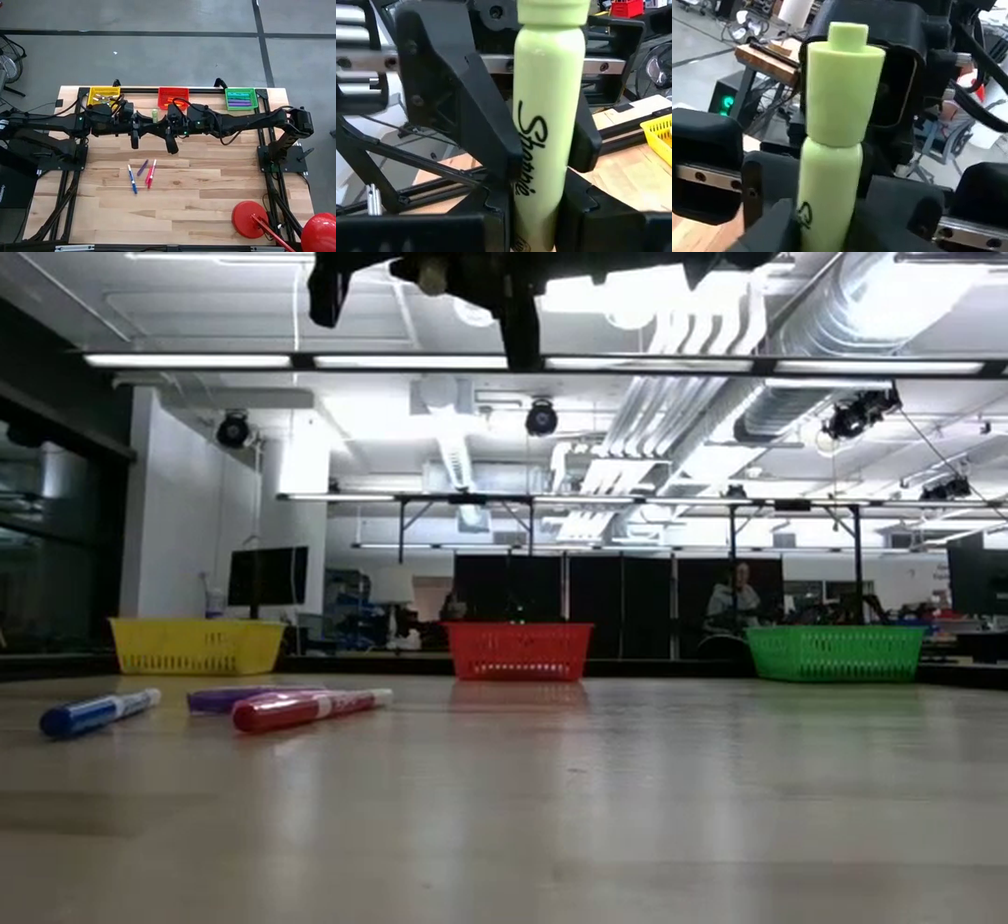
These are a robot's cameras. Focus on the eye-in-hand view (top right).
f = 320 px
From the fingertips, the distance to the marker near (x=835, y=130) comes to 4.1 cm.
